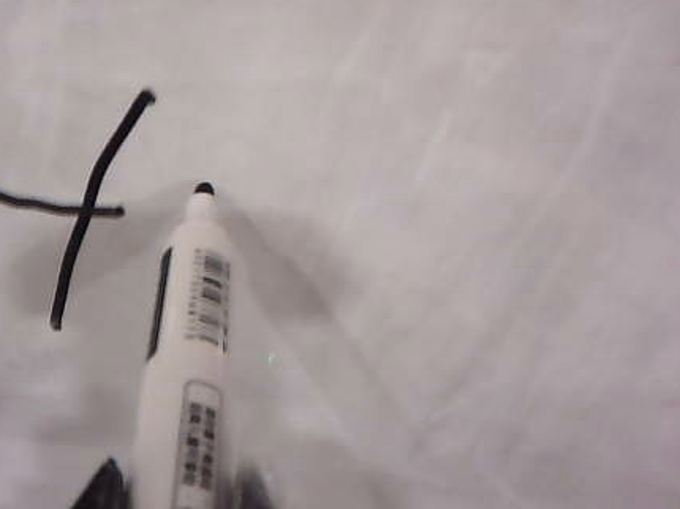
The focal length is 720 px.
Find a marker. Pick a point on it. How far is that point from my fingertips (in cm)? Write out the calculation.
Where the fingertips would meet: pixel (172, 483), depth ≈ 9.6 cm
Marker: pixel (179, 446), depth ≈ 9.8 cm
Forward = object depth - fingertip depth = 9.8 - 9.6 = 0.2 cm
Right of the fingertips ≈ 0.1 cm
Down from the fingertips ≈ -0.4 cm
Straight-line distance = √(forward² + right² + down²) = √(0.2² + 0.1² + (-0.4)²) = 0.5 cm
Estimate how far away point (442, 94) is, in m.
0.15
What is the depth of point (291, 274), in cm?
17.2
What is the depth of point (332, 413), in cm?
18.4
